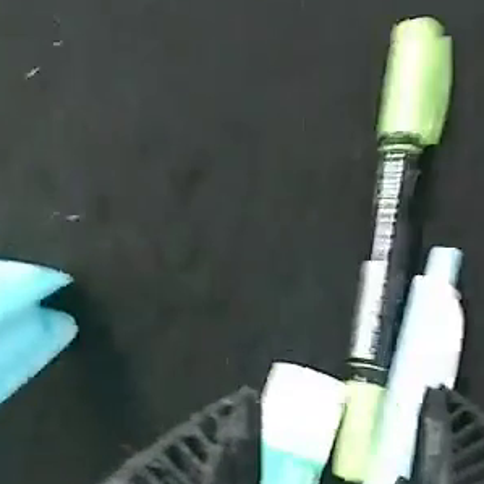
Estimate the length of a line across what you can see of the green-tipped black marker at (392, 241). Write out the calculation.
Physical size ≈ 13.1 cm
Edge pixels: (356, 480), (427, 18)
Size in the image = √((427 - 356)² + (480 - 18)²) = 467 px
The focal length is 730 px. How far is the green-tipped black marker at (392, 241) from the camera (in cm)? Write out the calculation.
Distance = focal length × physical size / size in the image = 730 × 13.1 / 467 = 20.5 cm
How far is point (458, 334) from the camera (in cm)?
19.2
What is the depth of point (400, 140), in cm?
20.5
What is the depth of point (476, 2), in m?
0.23
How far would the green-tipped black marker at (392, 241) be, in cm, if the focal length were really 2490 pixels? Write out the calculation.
Distance = focal length × physical size / size in the image = 2490 × 13.1 / 467 = 69.8 cm
